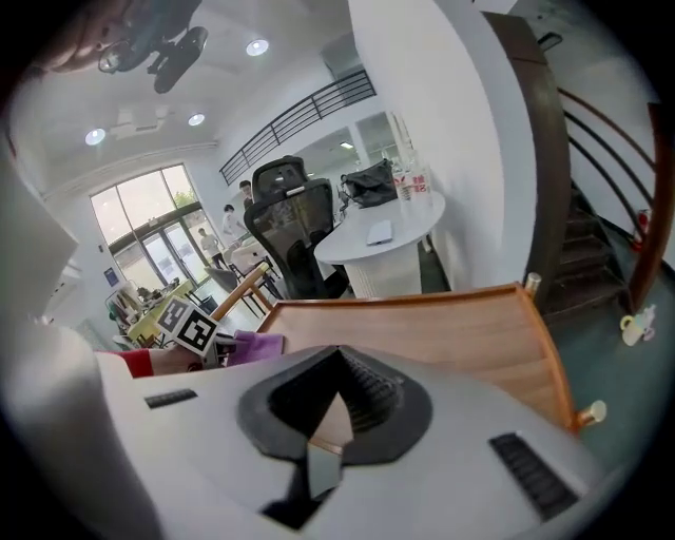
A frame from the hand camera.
Prompt: Check whether the distance from the camera to the cloth at (253,347) is below 5 inches.
Response: nope

Prompt: Under 70 inches from the camera, the point at (341,167)?
Response: nope

